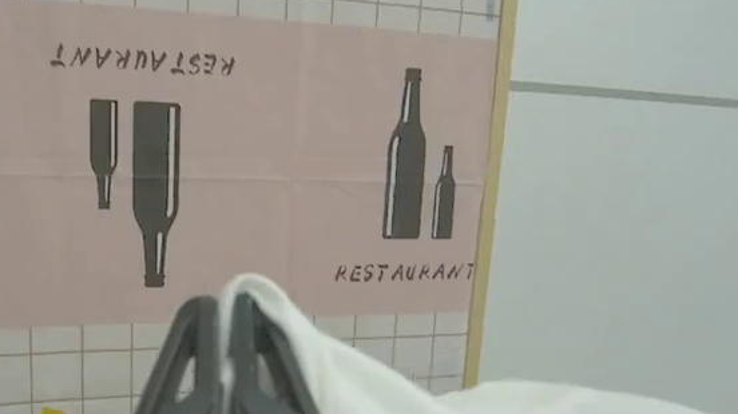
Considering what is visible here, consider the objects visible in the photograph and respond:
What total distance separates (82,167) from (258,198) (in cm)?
18.2

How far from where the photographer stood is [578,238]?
1.10 meters

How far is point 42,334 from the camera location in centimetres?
57.5

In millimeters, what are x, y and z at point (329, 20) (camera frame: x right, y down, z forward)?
(-43, -188, 690)

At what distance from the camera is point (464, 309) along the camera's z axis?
2.660ft

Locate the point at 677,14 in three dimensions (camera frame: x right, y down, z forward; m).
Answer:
(0.447, -0.287, 1.147)

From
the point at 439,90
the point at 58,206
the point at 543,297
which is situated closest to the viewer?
the point at 58,206

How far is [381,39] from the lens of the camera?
72.0cm

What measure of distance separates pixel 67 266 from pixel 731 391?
1201mm

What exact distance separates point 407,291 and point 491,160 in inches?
6.94

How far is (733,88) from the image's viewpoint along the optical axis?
122.2 cm

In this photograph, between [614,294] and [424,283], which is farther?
[614,294]

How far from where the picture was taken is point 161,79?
61.0 centimetres

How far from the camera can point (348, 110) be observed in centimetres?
71.3

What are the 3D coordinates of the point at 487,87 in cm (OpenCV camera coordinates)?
(12.2, -13.1, 79.3)

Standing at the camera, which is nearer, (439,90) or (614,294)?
(439,90)

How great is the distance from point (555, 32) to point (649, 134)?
9.25 inches

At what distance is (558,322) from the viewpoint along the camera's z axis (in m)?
1.10

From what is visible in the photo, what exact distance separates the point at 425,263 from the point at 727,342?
0.77m

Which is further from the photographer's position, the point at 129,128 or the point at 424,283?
the point at 424,283

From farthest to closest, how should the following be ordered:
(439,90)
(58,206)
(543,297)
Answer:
1. (543,297)
2. (439,90)
3. (58,206)

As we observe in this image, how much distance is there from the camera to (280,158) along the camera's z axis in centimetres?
68.1

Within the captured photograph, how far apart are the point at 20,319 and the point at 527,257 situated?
0.74m
